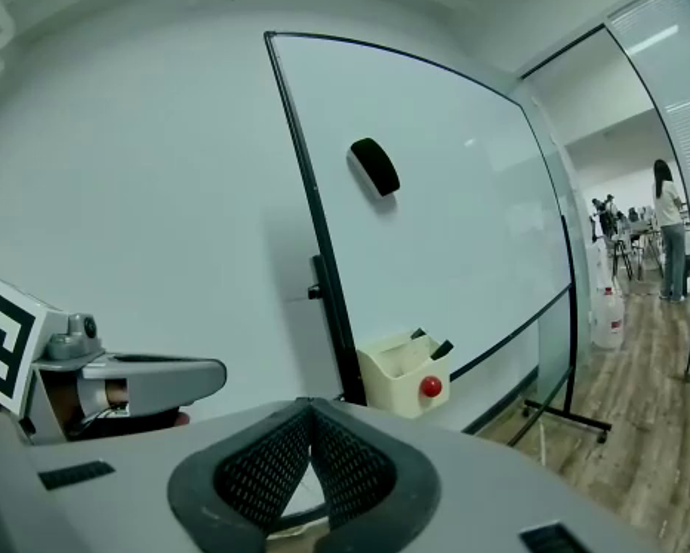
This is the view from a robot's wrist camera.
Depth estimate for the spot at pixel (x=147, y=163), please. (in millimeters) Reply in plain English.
The spot at pixel (x=147, y=163) is at a depth of 436 mm.

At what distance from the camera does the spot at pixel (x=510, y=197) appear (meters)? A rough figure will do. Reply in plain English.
The spot at pixel (x=510, y=197) is at a depth of 0.61 m.

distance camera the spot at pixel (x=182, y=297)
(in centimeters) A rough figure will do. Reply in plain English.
The depth of the spot at pixel (x=182, y=297) is 46 cm.

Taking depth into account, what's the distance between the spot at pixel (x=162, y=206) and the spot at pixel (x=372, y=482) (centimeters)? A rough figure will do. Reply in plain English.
In the real scene, the spot at pixel (x=162, y=206) and the spot at pixel (x=372, y=482) are separated by 66 cm, point to point.

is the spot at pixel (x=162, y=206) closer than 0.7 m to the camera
Yes.

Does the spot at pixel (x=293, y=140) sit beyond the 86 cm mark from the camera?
No.

